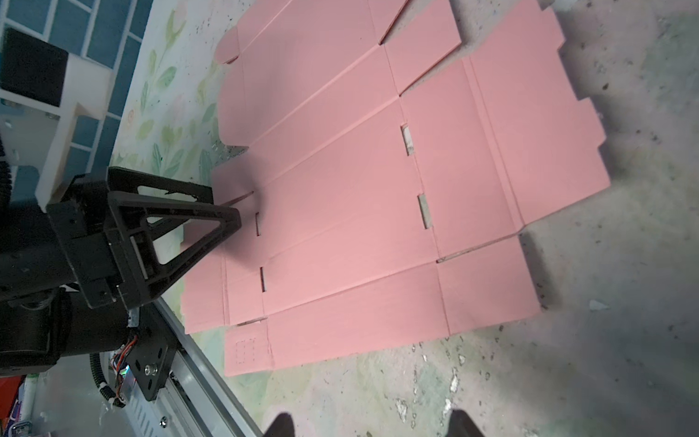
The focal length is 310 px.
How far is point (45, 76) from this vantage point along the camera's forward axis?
0.643 feet

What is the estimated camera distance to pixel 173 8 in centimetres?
46.1

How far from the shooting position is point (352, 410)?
18.8cm

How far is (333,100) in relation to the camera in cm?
24.4

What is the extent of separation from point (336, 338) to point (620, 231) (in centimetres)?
16.1

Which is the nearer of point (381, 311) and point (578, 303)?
point (578, 303)

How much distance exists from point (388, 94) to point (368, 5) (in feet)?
0.237

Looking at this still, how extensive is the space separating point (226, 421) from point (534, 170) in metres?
0.289

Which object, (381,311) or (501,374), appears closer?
(501,374)

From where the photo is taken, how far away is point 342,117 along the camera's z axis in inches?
9.25

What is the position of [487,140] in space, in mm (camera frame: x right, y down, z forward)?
(74, -38, 168)

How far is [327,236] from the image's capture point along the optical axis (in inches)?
8.82

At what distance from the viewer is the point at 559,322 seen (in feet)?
0.437

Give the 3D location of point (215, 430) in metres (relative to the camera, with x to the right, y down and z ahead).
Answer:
(-0.116, 0.174, 0.266)

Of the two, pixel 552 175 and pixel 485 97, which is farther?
pixel 485 97

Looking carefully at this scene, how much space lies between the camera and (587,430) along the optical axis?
0.120m

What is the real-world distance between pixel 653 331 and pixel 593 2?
0.141 m

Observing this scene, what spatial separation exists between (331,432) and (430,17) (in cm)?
25.4

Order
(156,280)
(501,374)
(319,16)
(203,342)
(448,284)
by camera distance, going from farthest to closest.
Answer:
(203,342), (319,16), (156,280), (448,284), (501,374)

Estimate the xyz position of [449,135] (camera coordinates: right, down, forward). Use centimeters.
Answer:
(5.8, -4.4, 18.2)

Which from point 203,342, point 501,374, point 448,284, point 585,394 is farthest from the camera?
point 203,342

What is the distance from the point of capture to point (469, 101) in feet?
0.587

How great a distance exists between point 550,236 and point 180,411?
34.8cm
